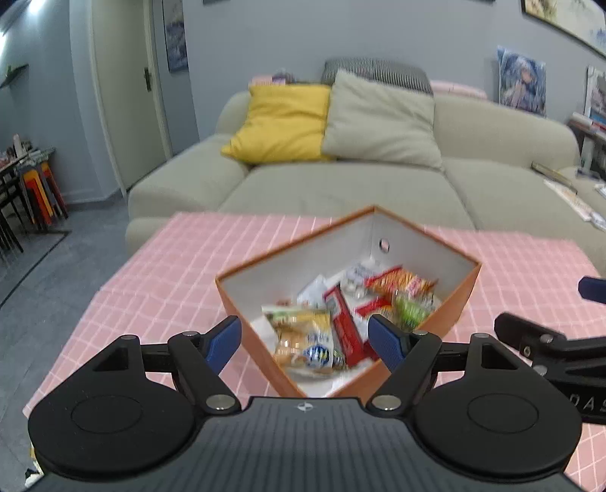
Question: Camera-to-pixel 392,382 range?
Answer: 6.9 centimeters

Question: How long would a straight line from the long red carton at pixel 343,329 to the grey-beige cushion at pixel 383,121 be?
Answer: 83.3 centimeters

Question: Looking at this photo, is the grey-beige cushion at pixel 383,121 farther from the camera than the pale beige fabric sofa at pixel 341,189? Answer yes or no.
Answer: yes

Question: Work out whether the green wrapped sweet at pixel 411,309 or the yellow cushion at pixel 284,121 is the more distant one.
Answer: the yellow cushion

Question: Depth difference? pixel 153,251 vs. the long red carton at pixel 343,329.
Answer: 23.8 centimeters

